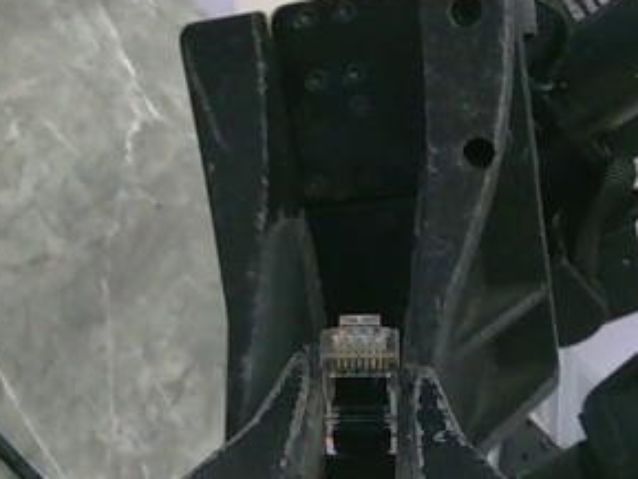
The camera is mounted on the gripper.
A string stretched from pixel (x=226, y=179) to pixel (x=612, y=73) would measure 13.5cm.
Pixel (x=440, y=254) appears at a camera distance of 17.4cm.
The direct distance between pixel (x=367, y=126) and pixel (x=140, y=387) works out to 25.1cm.
